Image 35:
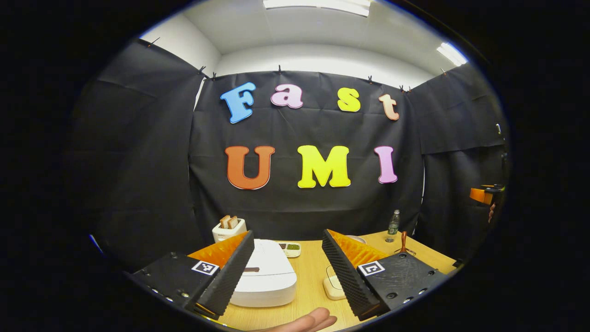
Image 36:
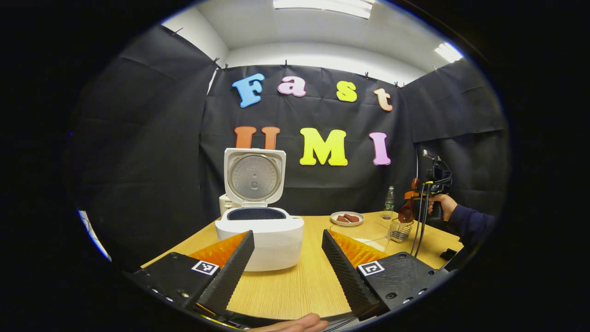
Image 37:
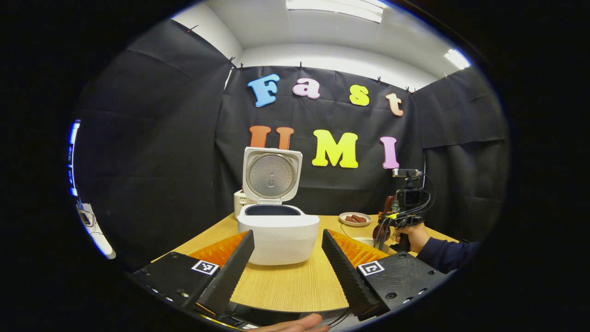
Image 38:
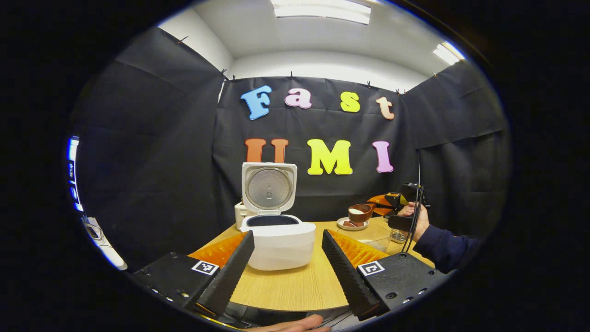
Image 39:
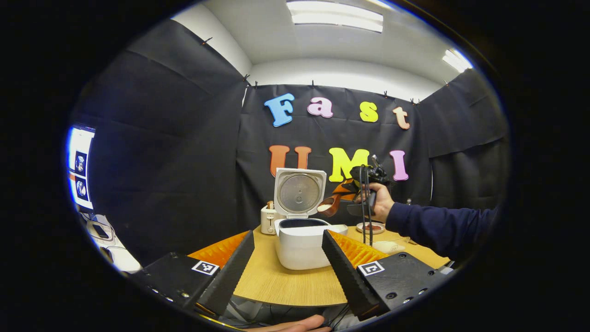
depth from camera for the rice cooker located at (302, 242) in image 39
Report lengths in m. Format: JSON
{"answer_m": 0.354}
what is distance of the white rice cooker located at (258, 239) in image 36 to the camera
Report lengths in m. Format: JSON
{"answer_m": 0.276}
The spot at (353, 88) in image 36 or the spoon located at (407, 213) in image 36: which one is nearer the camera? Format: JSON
{"answer": "spoon located at (407, 213) in image 36"}
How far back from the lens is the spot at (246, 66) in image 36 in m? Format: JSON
{"answer_m": 0.928}
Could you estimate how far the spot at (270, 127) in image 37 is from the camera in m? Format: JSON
{"answer_m": 1.001}
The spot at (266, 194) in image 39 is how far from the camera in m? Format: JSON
{"answer_m": 1.017}
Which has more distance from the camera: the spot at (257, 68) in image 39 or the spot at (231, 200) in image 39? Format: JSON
{"answer": "spot at (257, 68) in image 39"}
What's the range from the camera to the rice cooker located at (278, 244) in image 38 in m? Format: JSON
{"answer_m": 0.334}
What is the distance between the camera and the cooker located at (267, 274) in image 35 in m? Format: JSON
{"answer_m": 0.268}
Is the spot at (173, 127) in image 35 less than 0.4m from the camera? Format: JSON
{"answer": false}
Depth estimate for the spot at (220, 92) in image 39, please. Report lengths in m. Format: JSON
{"answer_m": 0.809}
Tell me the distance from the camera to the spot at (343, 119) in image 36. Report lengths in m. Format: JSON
{"answer_m": 1.015}
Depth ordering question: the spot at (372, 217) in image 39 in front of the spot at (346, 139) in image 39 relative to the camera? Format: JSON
{"answer": true}
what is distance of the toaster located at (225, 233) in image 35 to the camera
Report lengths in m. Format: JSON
{"answer_m": 0.520}
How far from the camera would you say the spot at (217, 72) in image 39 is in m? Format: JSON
{"answer_m": 0.715}
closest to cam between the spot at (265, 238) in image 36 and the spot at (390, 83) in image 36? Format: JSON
{"answer": "spot at (265, 238) in image 36"}
